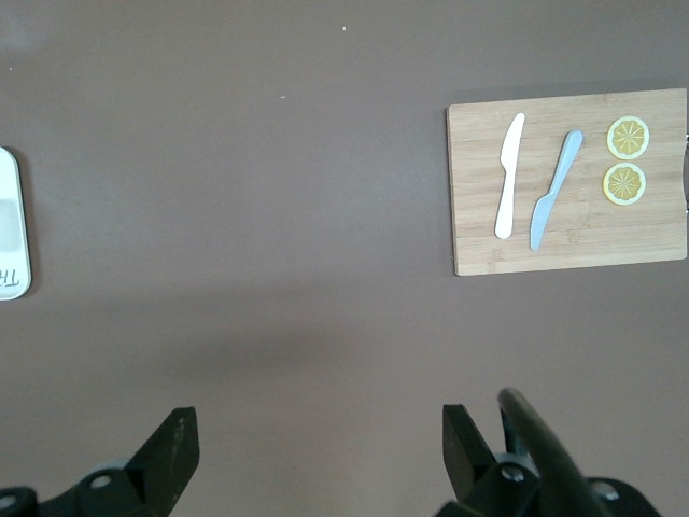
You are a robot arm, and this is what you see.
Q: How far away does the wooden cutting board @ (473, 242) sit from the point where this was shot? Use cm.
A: Roughly 59.0 centimeters
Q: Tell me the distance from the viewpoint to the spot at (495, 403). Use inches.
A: Roughly 24.3 inches
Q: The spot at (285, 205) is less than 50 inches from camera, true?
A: Yes
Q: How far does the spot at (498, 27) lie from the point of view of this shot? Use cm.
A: Roughly 57.6 centimeters
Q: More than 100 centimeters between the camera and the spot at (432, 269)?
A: No
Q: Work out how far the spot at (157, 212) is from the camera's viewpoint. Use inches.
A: Roughly 23.5 inches
